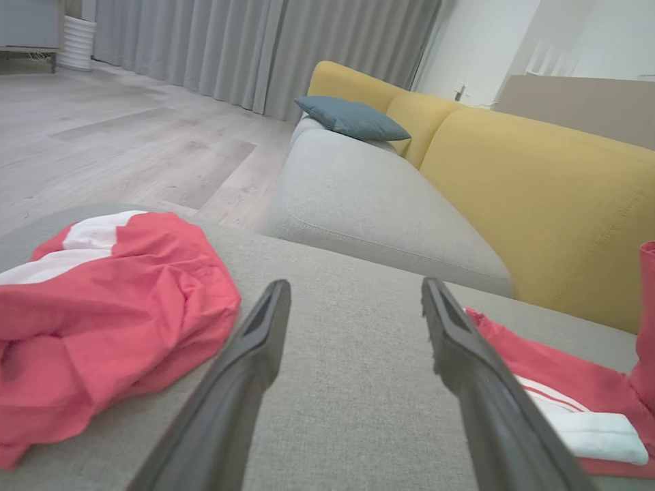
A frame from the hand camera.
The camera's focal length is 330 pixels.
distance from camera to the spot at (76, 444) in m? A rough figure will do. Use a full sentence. The distance from the camera to the spot at (76, 444) is 0.2 meters.
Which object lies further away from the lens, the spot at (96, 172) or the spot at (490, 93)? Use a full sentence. Comparing the spot at (96, 172) with the spot at (490, 93), the object at greater depth is the spot at (490, 93).
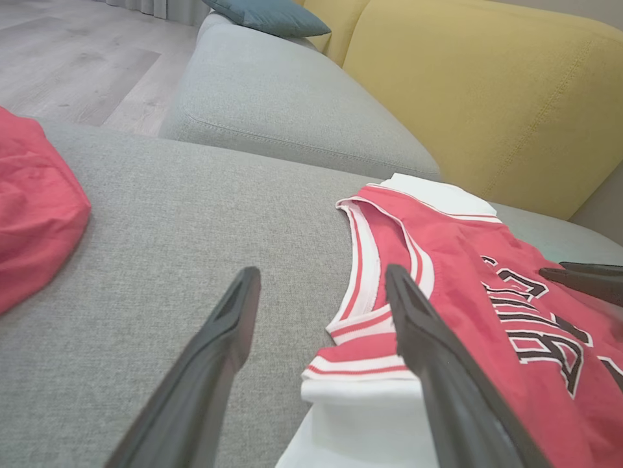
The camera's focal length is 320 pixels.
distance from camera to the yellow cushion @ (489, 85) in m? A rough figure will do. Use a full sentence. The distance from the camera to the yellow cushion @ (489, 85) is 0.7 meters.
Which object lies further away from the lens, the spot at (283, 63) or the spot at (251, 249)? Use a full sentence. Comparing the spot at (283, 63) with the spot at (251, 249), the object at greater depth is the spot at (283, 63).
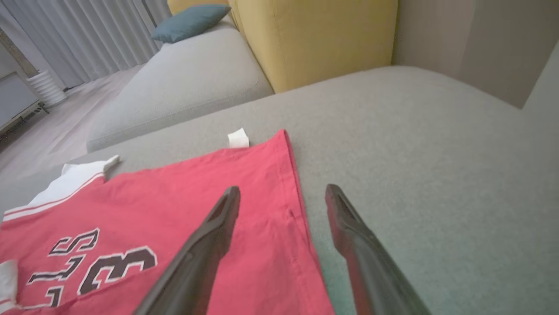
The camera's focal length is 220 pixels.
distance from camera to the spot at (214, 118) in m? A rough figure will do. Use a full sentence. The distance from the camera to the spot at (214, 118) is 0.4 meters.
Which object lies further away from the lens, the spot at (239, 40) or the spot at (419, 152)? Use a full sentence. Comparing the spot at (239, 40) with the spot at (419, 152), the object at greater depth is the spot at (239, 40).
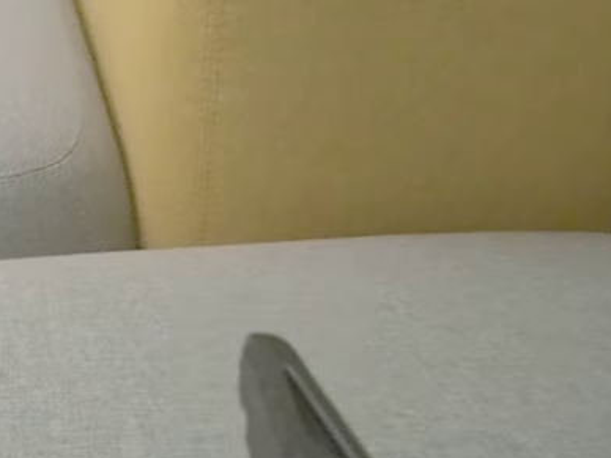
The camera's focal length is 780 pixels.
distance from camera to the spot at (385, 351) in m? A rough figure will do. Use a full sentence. The distance from the camera to the spot at (385, 351) is 0.3 meters.
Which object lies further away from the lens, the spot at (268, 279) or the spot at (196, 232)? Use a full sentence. Comparing the spot at (268, 279) with the spot at (196, 232), the object at greater depth is the spot at (196, 232).
